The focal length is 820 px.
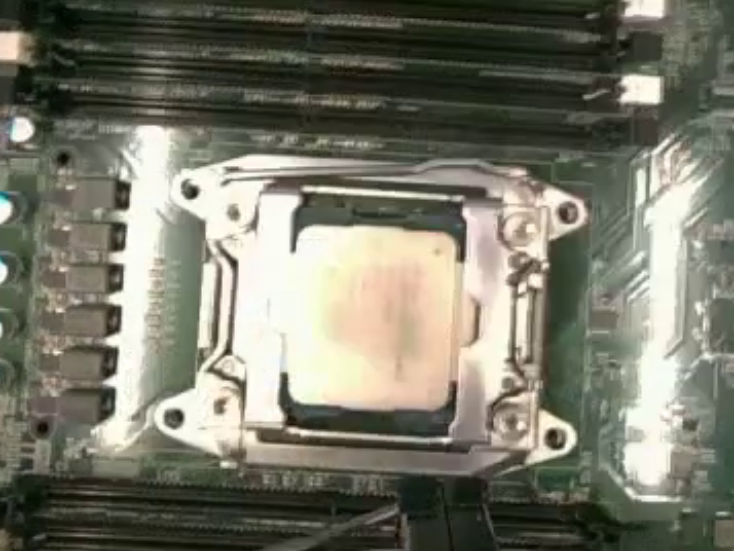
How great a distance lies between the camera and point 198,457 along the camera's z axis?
204 millimetres

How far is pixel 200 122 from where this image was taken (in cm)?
20.0

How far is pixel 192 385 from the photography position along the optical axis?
203 millimetres

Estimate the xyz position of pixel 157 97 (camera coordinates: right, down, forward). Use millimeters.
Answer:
(-52, -44, 200)

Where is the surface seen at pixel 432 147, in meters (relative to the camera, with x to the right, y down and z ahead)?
(0.016, -0.032, 0.201)

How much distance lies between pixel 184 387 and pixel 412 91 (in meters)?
0.09

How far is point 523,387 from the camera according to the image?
199mm

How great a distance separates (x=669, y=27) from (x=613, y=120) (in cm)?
3.2

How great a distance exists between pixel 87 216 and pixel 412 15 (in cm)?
9.4

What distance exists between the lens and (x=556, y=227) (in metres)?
0.20

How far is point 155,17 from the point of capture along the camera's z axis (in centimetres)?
19.8

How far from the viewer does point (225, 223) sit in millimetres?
199

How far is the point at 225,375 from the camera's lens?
20.0cm

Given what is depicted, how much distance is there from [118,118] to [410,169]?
0.240 feet

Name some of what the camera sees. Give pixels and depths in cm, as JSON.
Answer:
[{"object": "motherboard", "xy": [726, 295], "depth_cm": 20.4}, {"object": "cpu cover", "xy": [529, 303], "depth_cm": 19.8}]
